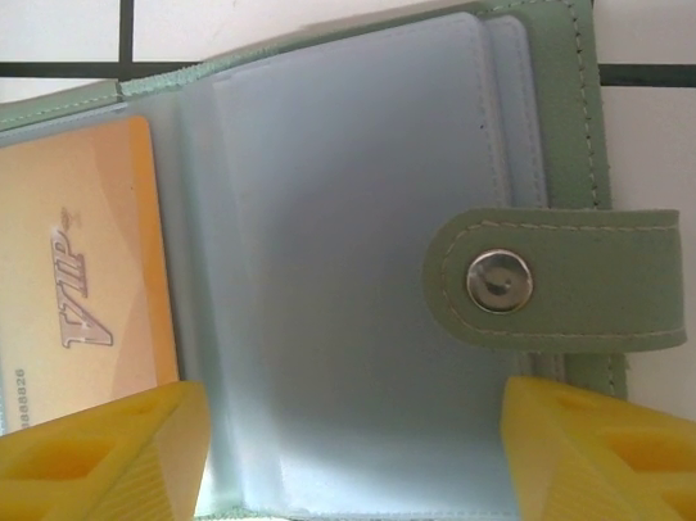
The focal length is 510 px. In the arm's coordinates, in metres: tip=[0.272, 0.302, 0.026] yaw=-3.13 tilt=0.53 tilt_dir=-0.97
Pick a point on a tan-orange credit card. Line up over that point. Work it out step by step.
Tan-orange credit card: pixel (76, 277)
Spot straight below the gripper: (364, 393)
Error right in the picture ≈ -0.071 m
Error up in the picture ≈ 0.021 m
Picture right, in the arm's axes = (cos(yaw), sin(yaw)) = (cos(-3.13), sin(-3.13)) = (-1.000, -0.012)
Picture up, in the arm's axes = (-sin(yaw), cos(yaw)) = (0.012, -1.000)
Move = error right × picture right + error up × picture up = -0.071 × (-1.000, -0.012) + 0.021 × (0.012, -1.000) = (0.071, -0.020) m
Target = tip + move = (0.272, 0.302) + (0.071, -0.020) = (0.343, 0.282) m
Distance to move = √(0.071² + (-0.020)²) = 0.074 m
Lined up before moving (within 0.02 m)? 0.074 ≥ 0.02, so no
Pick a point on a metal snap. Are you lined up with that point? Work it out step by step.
Metal snap: pixel (498, 280)
Spot straight below the gripper: (364, 393)
Error right in the picture ≈ 0.025 m
Error up in the picture ≈ 0.026 m
Picture right, in the arm's axes = (cos(yaw), sin(yaw)) = (cos(-3.13), sin(-3.13)) = (-1.000, -0.012)
Picture up, in the arm's axes = (-sin(yaw), cos(yaw)) = (0.012, -1.000)
Move = error right × picture right + error up × picture up = 0.025 × (-1.000, -0.012) + 0.026 × (0.012, -1.000) = (-0.025, -0.026) m
Target = tip + move = (0.272, 0.302) + (-0.025, -0.026) = (0.247, 0.276) m
Distance to move = √((-0.025)² + (-0.026)²) = 0.036 m
Lined up (within 0.02 m)? 0.036 ≥ 0.02, so no
